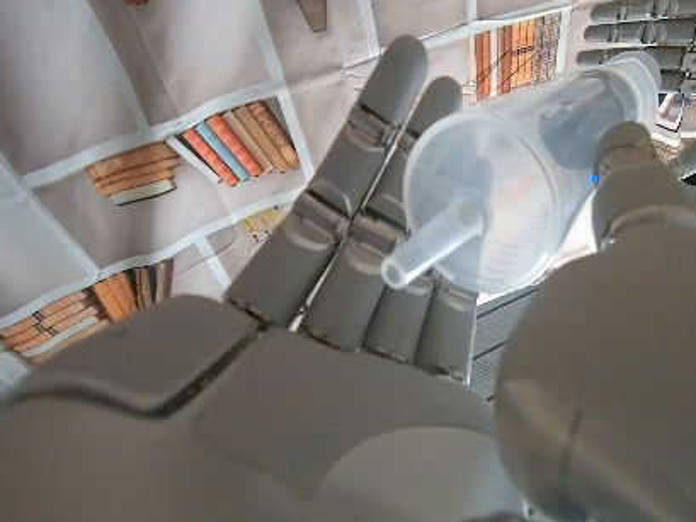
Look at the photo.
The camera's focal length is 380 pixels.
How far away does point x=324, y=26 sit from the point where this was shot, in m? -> 0.566 meters
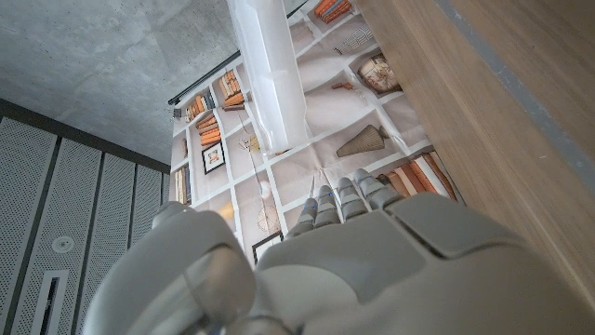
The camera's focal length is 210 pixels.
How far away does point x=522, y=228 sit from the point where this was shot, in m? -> 0.298 meters
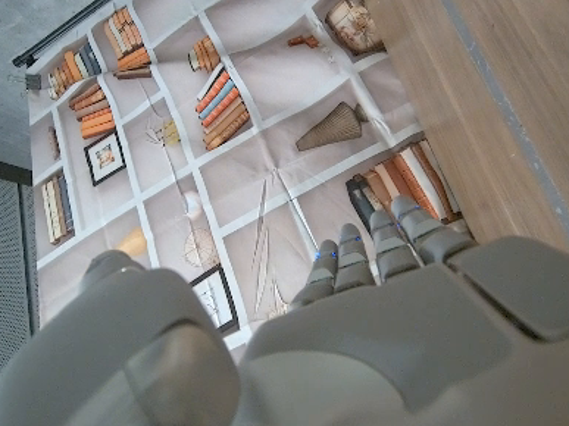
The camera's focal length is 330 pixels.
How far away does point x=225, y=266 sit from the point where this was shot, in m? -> 0.601 meters
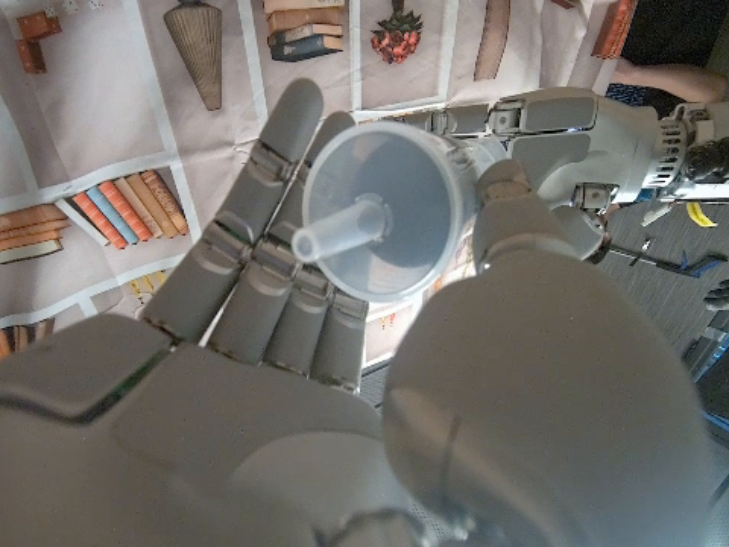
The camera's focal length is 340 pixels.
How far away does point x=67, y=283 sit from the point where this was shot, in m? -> 0.484 meters
